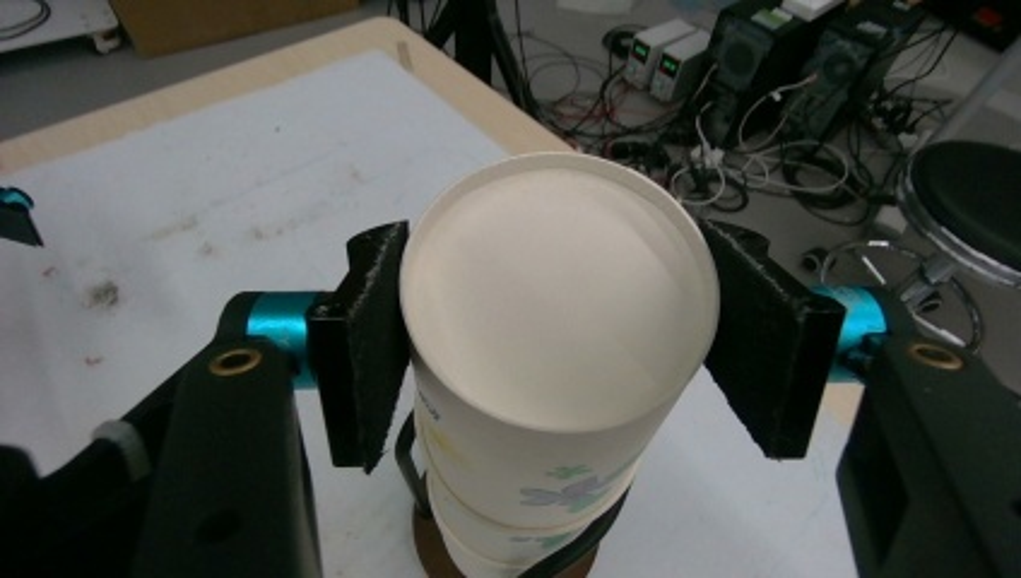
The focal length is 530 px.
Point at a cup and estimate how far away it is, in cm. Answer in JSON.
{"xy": [562, 295], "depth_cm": 9.3}
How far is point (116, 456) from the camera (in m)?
0.065
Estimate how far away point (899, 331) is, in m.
0.077
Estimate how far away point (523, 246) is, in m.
0.098
